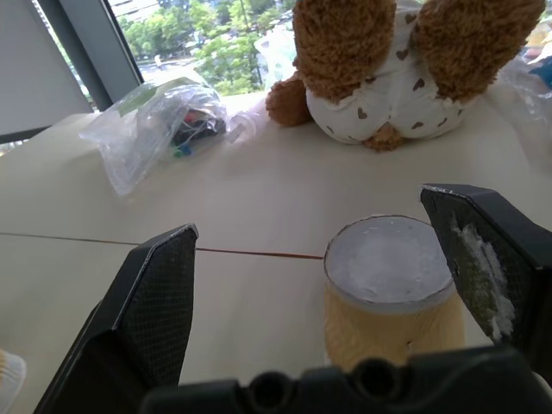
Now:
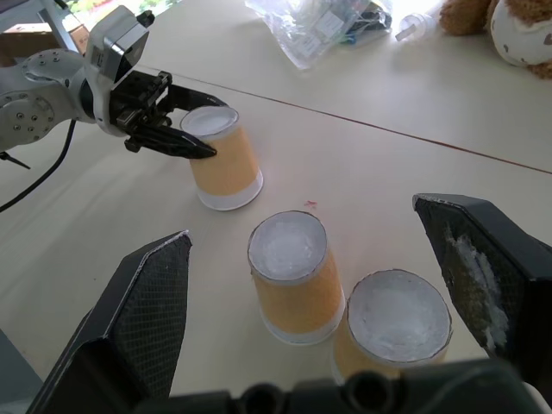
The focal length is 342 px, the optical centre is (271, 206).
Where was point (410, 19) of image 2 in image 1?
[237, 119]
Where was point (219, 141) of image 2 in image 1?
out of view
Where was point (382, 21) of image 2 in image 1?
[211, 126]
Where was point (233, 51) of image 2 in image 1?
[50, 189]
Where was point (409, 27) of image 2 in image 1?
[236, 127]
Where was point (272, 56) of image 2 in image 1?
[95, 186]
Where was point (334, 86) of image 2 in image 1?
[164, 206]
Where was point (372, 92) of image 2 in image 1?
[207, 203]
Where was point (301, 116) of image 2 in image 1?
[119, 254]
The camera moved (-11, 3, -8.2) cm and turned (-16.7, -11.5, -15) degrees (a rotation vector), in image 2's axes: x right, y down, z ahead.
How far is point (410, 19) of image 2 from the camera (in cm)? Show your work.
Same point in image 1: (237, 119)
Lens distortion: small
Corrected for the turn = (237, 119) rotated by (16.7, 11.5, 15) degrees = (347, 3)
Disparity in x = 347 − 410 = -63 px
Pixels from centre = 347 − 271 = 76 px
Depth = (focal length × move right − pixels from centre × move ahead) ÷ disparity = (342 × (-11) − 76 × (-8.2)) ÷ (-63) = (-3762 − (-623.2)) ÷ (-63) = -3138.8 ÷ (-63) = 49.8 cm
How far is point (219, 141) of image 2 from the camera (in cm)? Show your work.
Same point in image 1: out of view, so can't triangulate
Depth ≈ 29.9 cm
